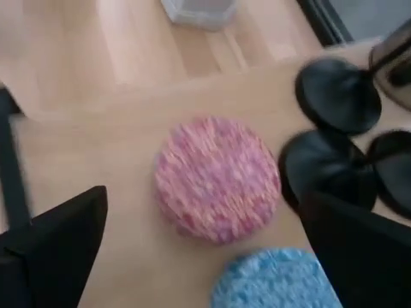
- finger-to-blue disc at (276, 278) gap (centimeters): 4.5
